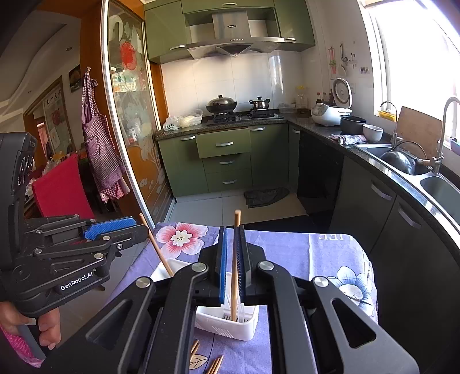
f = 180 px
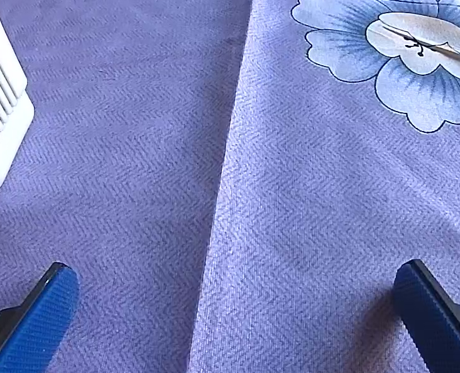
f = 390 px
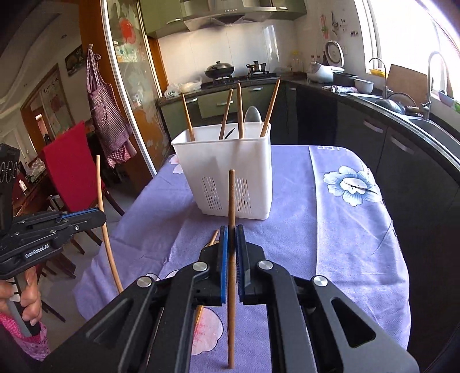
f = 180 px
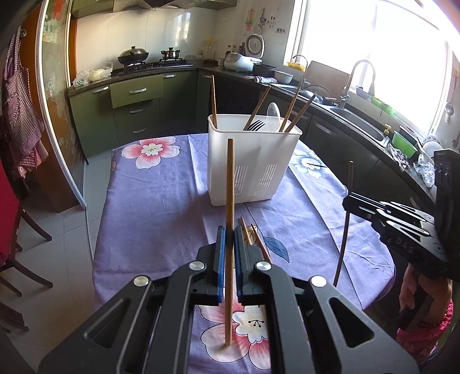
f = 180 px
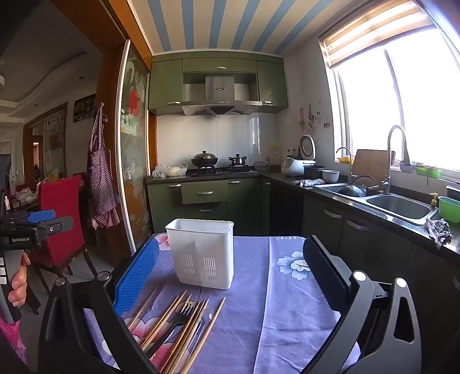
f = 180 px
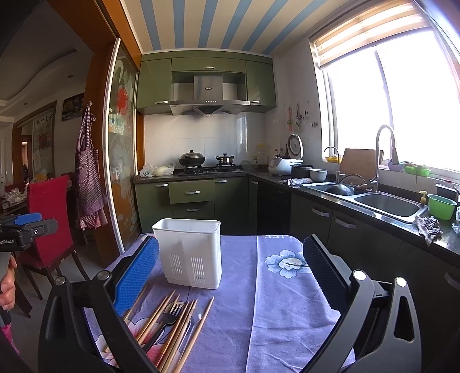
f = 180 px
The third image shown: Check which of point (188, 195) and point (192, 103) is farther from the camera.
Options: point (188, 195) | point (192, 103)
point (192, 103)
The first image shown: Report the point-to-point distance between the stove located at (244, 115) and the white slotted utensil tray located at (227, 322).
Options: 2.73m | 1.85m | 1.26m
1.85m
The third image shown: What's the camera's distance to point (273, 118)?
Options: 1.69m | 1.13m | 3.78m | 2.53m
1.69m
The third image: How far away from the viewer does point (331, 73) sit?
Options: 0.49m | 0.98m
0.98m
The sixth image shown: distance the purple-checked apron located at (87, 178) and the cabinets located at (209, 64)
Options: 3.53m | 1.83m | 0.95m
1.83m
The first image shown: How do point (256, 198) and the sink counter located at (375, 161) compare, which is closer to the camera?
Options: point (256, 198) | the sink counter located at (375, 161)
the sink counter located at (375, 161)
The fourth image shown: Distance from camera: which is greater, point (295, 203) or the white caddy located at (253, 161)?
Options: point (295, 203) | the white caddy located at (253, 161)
point (295, 203)
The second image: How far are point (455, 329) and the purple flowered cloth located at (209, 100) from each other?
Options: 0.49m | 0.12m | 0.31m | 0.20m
0.12m
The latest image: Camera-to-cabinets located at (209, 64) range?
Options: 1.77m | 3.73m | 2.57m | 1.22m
1.77m
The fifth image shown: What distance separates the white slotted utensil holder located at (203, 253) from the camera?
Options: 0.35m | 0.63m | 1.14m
0.35m
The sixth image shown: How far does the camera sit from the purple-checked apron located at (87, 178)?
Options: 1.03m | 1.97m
1.03m
